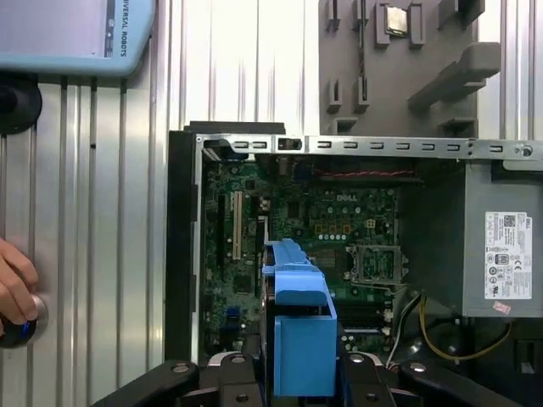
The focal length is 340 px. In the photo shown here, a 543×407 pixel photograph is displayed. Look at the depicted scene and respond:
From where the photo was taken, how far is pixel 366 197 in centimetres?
43.6

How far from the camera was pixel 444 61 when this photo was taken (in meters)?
0.449

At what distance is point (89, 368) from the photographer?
45.0 centimetres

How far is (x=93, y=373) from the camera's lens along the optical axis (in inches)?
17.67

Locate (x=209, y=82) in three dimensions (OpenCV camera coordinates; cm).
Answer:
(-8.1, -16.9, 45.5)

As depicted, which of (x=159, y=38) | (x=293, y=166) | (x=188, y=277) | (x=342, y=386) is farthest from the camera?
(x=159, y=38)

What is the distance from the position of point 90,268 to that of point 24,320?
9.4cm

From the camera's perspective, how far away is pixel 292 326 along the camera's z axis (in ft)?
0.367

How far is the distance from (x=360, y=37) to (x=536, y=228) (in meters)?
0.311

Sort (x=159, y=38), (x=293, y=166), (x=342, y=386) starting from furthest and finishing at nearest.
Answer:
(x=159, y=38), (x=293, y=166), (x=342, y=386)

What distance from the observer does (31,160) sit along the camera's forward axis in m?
0.454

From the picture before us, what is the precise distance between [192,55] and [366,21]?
0.237 metres

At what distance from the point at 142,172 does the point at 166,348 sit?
0.256 metres

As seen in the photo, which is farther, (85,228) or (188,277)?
(85,228)

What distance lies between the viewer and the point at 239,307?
43.3cm

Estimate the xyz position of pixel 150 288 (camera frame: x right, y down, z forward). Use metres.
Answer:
(-0.160, 0.109, 0.451)

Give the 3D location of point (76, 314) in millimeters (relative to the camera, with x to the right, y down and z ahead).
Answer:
(-261, 145, 452)

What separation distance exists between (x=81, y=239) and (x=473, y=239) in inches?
18.14

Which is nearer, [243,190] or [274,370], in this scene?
[274,370]

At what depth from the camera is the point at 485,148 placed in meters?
0.284

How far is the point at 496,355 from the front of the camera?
38.5 cm

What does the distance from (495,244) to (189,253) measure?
0.880ft
